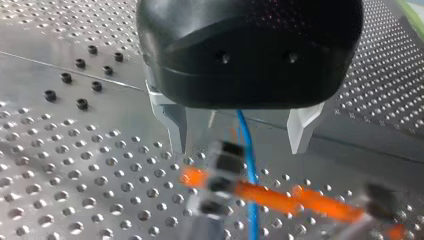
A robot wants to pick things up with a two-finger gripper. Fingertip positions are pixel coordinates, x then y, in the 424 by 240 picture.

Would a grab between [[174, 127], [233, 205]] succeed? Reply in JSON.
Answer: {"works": false, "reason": "finger_hits_object"}

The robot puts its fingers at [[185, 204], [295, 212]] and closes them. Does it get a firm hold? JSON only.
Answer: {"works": true}

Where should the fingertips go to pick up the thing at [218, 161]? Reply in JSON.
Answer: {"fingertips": [[183, 230], [259, 160]]}

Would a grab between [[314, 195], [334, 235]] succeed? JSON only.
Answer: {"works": true}

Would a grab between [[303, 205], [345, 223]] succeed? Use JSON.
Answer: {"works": false, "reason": "too_narrow"}

